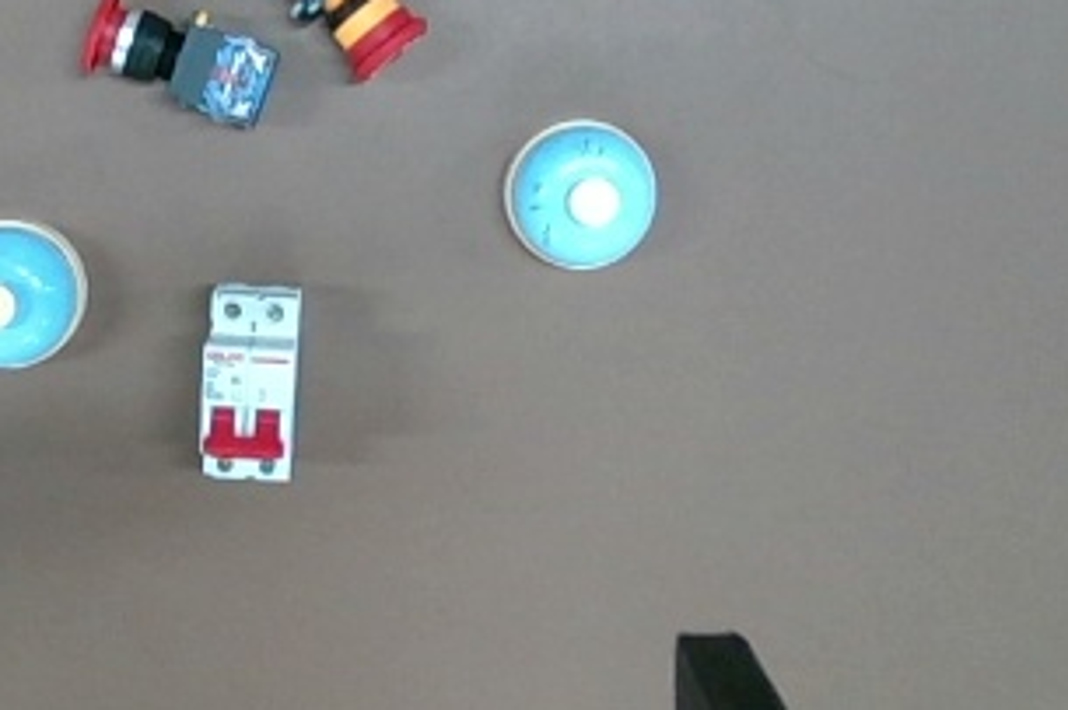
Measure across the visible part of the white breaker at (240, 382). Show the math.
Physical size ≈ 3.7 cm
Endpoints: (199, 380), (294, 385)
Size in pixels = √((294 - 199)² + (385 - 380)²) = 95 px
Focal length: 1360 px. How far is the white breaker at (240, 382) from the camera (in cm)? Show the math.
Distance from the camera = focal length × physical size / size in pixels = 1360 × 3.7 / 95 = 53.0 cm
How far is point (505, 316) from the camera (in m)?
0.59
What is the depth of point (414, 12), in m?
0.58
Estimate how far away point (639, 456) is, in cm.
59.9
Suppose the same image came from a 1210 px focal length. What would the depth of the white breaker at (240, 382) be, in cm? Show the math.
Distance from the camera = focal length × physical size / size in pixels = 1210 × 3.7 / 95 = 47.1 cm
